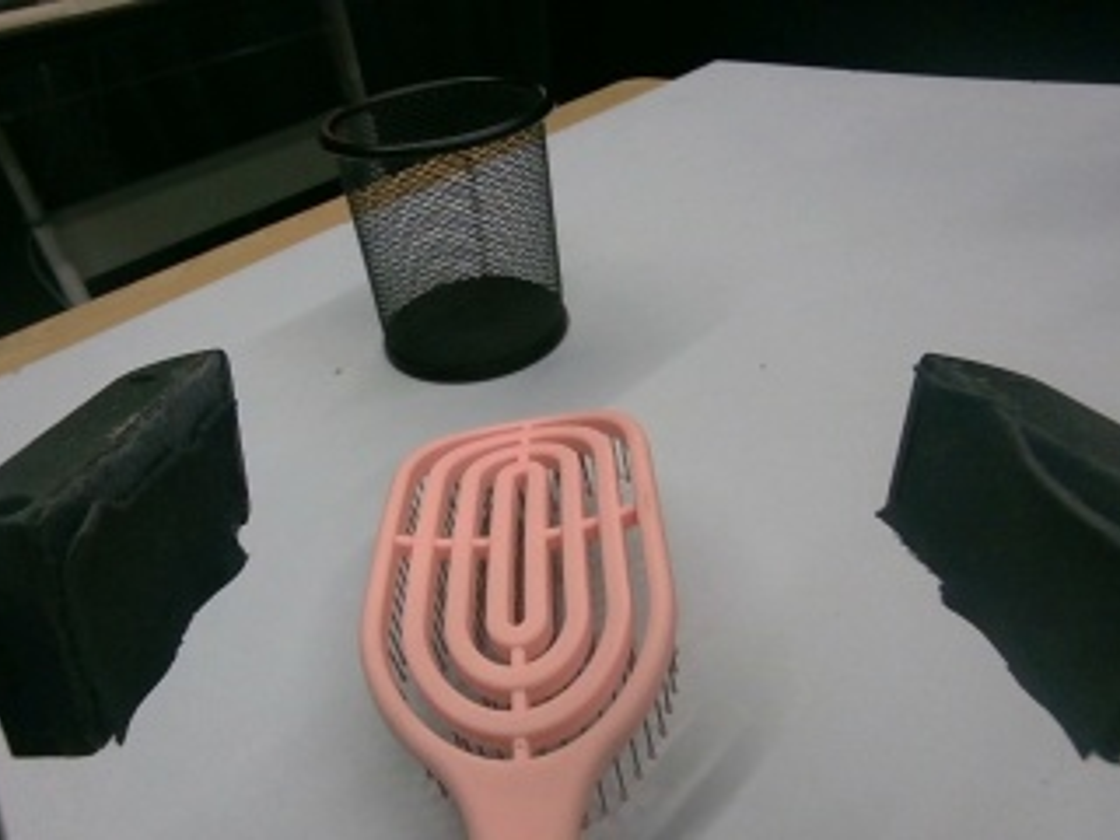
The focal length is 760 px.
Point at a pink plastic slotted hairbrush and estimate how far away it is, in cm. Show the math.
Position in the image: (519, 610)
Endpoints: (365, 626), (673, 626)
Apparent size = 673 - 365 = 308 px
Actual size: about 6.9 cm
Depth = focal length * actual size / apparent size = 760 * 6.9 / 308 = 17.0 cm
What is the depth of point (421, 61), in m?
1.84
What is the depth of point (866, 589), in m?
0.21
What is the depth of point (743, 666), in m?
0.19
